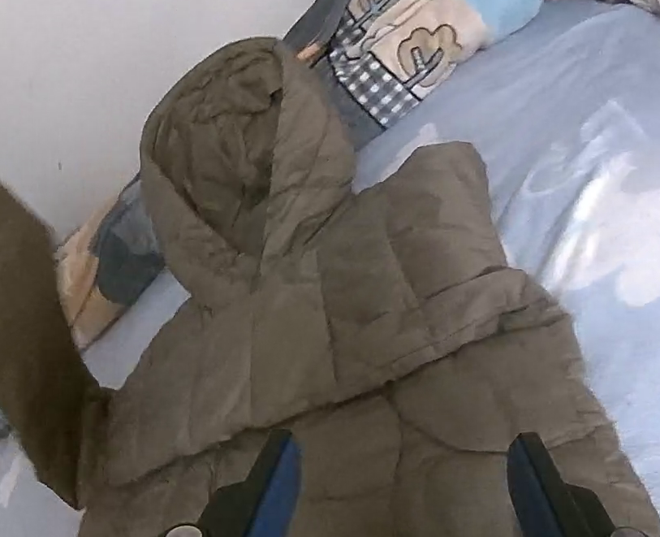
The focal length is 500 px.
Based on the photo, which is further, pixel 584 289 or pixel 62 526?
pixel 62 526

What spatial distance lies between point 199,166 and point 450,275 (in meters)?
0.402

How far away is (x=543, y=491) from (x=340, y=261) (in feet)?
1.072

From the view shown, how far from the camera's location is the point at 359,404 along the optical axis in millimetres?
312

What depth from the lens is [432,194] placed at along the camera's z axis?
35.7 centimetres

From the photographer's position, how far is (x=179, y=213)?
1.884ft

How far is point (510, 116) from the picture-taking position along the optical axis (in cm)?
48.1

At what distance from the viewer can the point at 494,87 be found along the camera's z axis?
542mm

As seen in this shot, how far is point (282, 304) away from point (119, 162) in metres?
1.013

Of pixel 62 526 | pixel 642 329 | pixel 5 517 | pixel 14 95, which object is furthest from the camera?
pixel 14 95

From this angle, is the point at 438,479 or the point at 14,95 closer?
the point at 438,479

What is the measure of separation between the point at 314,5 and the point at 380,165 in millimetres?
352

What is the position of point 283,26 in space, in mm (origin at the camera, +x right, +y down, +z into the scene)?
(-119, -546, 1033)

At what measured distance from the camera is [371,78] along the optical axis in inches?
23.73

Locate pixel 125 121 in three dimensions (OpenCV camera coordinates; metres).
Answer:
(-0.527, -0.375, 1.156)

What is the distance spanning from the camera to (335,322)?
0.363 metres

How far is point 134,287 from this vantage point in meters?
0.852

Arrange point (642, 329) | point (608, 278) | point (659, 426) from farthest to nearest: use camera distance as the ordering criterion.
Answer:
1. point (608, 278)
2. point (642, 329)
3. point (659, 426)

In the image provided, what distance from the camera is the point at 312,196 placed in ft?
1.704

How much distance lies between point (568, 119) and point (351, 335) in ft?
0.931

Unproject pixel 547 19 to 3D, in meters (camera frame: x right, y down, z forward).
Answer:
(0.286, -0.354, 0.582)

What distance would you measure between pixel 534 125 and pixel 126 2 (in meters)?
0.983
